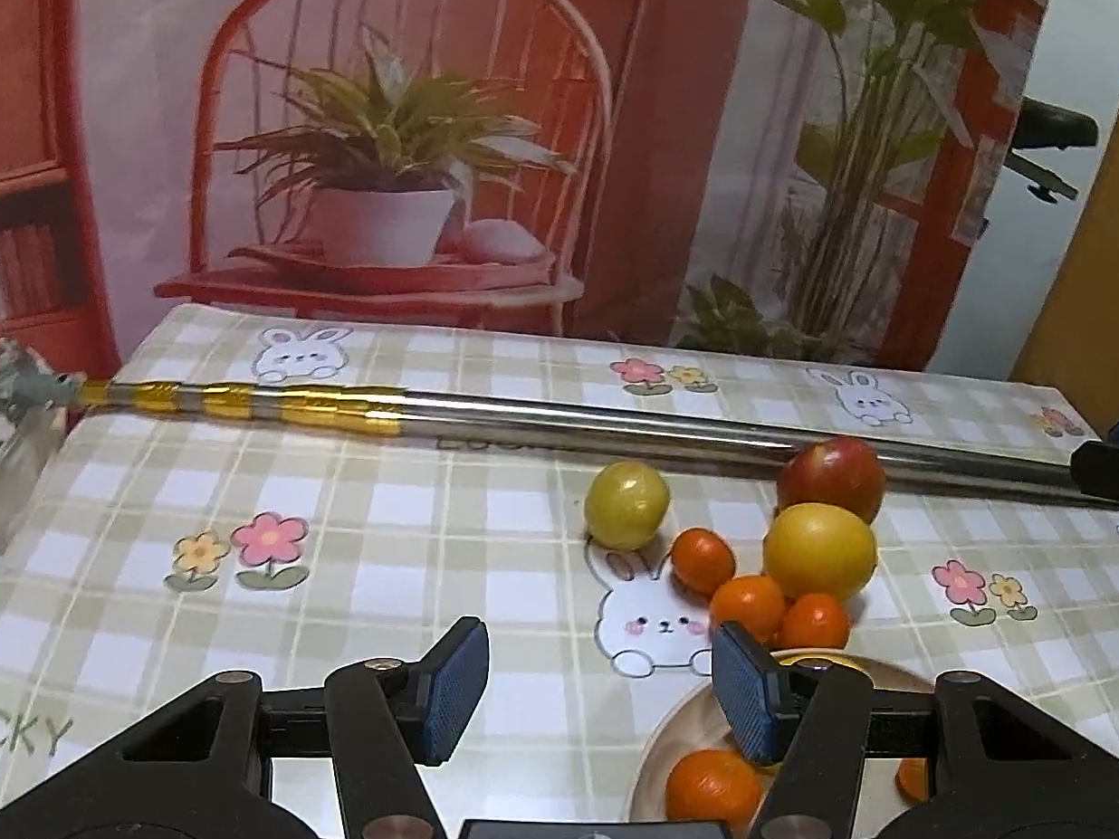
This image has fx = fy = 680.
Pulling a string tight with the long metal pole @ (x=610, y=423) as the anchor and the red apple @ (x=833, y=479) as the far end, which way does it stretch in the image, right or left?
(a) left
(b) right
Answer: b
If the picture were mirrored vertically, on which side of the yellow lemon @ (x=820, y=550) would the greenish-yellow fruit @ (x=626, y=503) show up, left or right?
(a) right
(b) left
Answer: b
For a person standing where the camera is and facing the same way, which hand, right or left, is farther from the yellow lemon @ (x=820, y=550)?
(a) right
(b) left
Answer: b
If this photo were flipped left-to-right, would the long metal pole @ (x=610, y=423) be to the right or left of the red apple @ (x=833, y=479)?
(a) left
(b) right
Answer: b
